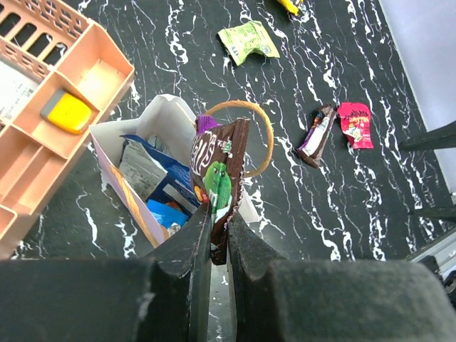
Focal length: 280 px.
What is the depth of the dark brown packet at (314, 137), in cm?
55.1
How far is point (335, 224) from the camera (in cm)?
54.1
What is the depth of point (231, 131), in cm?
12.1
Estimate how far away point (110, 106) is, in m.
0.397
